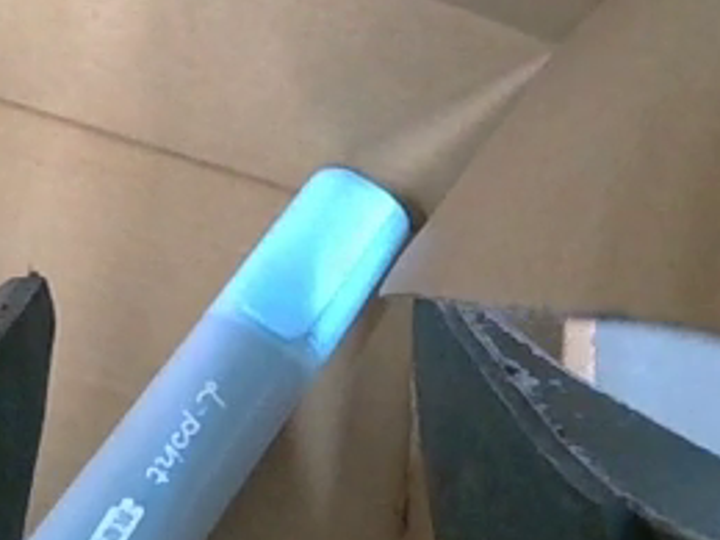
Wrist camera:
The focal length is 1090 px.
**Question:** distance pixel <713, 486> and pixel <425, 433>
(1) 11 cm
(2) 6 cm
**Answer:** (2) 6 cm

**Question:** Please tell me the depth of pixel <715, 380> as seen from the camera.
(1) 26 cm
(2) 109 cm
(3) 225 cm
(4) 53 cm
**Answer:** (1) 26 cm

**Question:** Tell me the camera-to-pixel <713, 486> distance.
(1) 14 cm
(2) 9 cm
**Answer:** (2) 9 cm

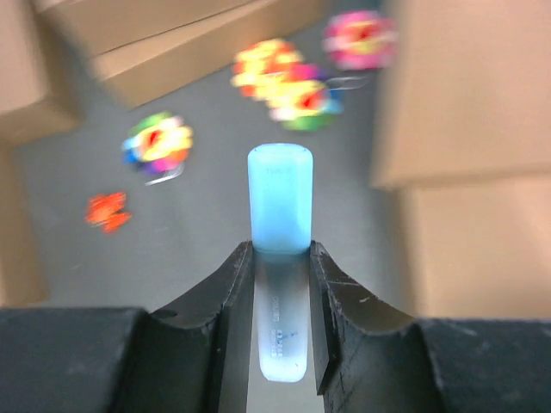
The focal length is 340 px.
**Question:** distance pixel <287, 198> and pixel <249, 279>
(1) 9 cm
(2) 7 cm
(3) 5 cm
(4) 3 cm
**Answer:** (4) 3 cm

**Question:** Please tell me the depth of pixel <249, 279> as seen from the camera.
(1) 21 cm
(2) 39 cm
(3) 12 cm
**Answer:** (3) 12 cm

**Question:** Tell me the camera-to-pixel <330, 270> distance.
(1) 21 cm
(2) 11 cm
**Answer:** (2) 11 cm

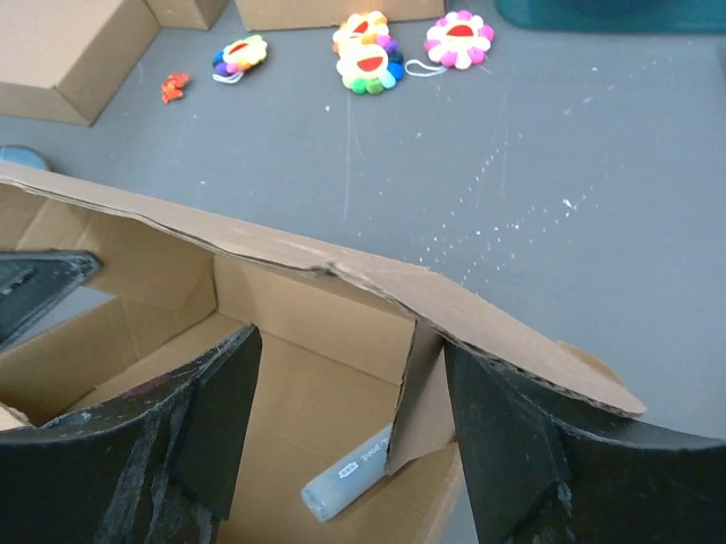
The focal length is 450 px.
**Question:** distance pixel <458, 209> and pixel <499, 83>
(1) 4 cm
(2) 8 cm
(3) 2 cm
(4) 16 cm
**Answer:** (4) 16 cm

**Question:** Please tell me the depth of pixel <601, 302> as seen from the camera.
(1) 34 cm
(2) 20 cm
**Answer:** (1) 34 cm

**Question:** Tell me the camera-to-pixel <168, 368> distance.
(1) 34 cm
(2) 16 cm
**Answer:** (1) 34 cm

